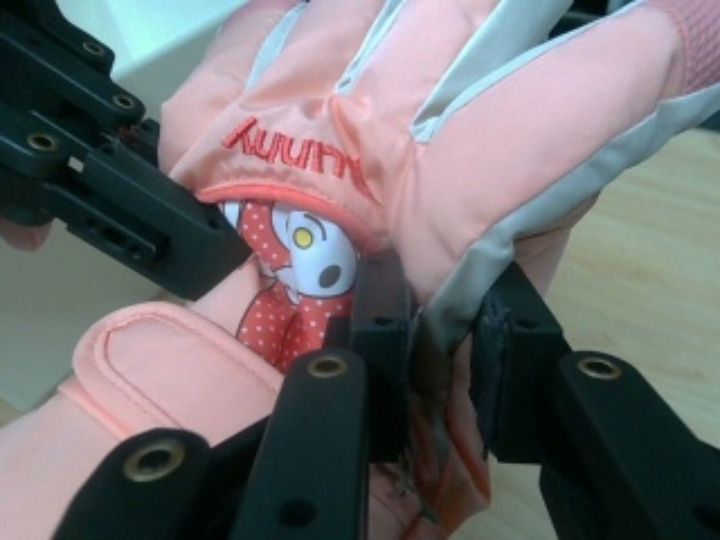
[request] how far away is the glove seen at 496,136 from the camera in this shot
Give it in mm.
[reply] 84 mm.
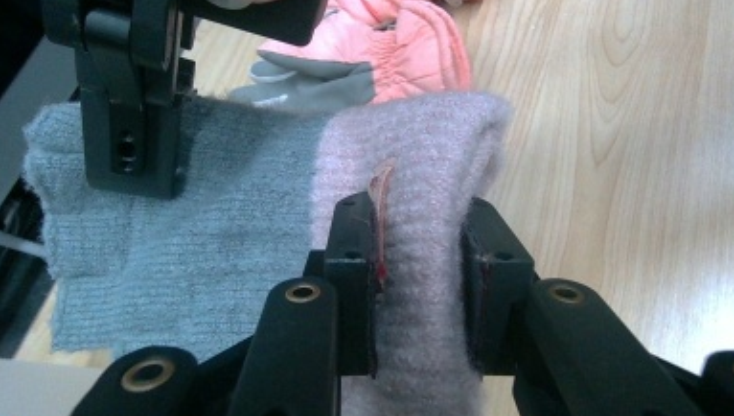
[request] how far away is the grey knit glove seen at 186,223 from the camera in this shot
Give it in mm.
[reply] 144 mm.
